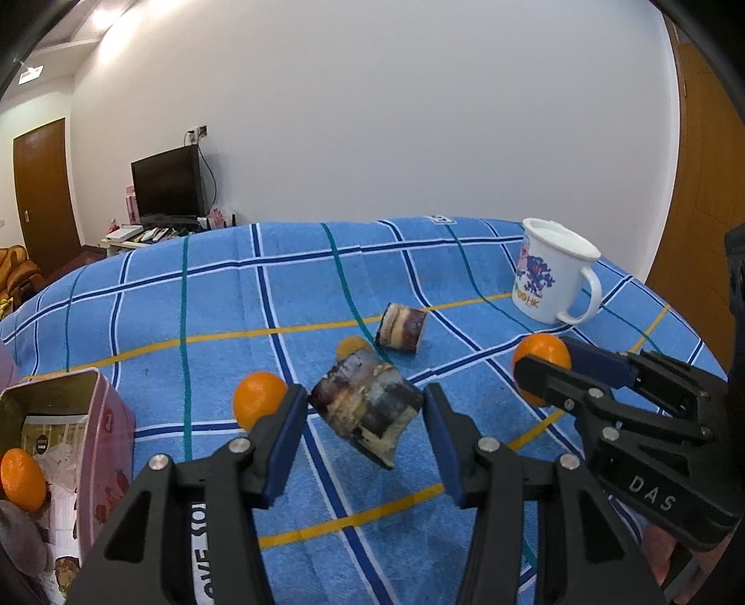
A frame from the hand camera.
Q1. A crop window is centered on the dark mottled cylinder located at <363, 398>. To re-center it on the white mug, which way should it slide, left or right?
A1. right

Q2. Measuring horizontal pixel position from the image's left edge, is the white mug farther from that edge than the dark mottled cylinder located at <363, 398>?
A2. yes

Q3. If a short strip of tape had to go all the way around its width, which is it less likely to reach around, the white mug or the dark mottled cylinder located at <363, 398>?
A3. the white mug

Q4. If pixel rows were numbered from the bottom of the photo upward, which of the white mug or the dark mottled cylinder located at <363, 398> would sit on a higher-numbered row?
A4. the white mug

